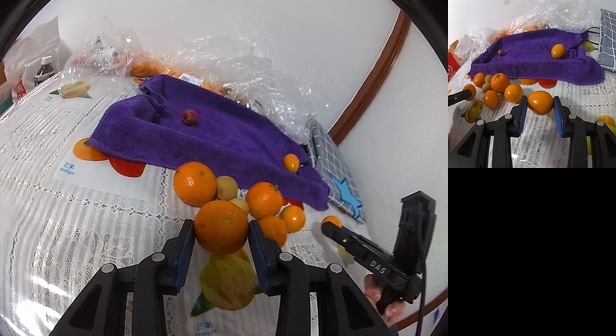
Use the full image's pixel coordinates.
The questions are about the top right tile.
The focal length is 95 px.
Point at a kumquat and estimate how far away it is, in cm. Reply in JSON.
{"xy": [558, 51], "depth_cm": 21.0}
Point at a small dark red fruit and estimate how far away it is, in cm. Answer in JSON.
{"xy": [501, 52], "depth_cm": 30.2}
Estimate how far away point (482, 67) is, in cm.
23.5
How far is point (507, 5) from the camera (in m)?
0.425
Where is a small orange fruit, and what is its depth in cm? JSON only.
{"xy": [540, 103], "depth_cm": 10.4}
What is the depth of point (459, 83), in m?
0.265
